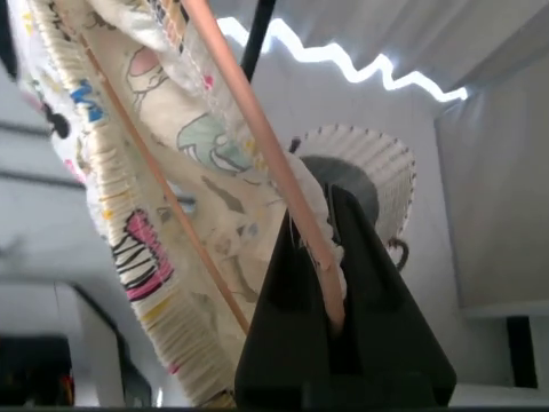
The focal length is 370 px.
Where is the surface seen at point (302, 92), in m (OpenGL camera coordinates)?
(0.107, 0.428, -1.381)

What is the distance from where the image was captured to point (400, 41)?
123.8 centimetres

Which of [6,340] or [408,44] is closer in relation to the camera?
[6,340]

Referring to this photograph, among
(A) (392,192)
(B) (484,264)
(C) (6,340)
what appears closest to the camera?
(C) (6,340)

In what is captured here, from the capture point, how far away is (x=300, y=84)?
1.381 meters

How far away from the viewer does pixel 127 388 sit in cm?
90.2

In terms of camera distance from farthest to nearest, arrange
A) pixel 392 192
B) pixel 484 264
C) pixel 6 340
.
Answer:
pixel 484 264 > pixel 392 192 > pixel 6 340

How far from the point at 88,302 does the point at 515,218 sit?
1267 mm

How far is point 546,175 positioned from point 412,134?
524 mm

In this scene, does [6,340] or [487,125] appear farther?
[487,125]

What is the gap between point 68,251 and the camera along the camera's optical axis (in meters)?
1.053

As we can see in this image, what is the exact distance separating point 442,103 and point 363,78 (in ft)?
1.221

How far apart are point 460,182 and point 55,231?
1395 mm

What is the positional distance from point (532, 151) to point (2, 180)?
159.4cm

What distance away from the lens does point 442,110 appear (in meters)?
1.522

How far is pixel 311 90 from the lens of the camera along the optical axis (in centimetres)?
139.1

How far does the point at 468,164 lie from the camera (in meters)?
1.372

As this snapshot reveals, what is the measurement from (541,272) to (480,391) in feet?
1.594

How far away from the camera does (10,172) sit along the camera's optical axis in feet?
3.516

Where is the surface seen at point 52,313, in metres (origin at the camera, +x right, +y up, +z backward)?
(-0.455, -0.219, -0.767)

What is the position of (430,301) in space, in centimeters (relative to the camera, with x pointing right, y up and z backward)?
(58.1, -35.5, -134.1)

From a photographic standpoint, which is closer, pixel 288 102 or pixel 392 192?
pixel 392 192

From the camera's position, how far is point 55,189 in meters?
1.092
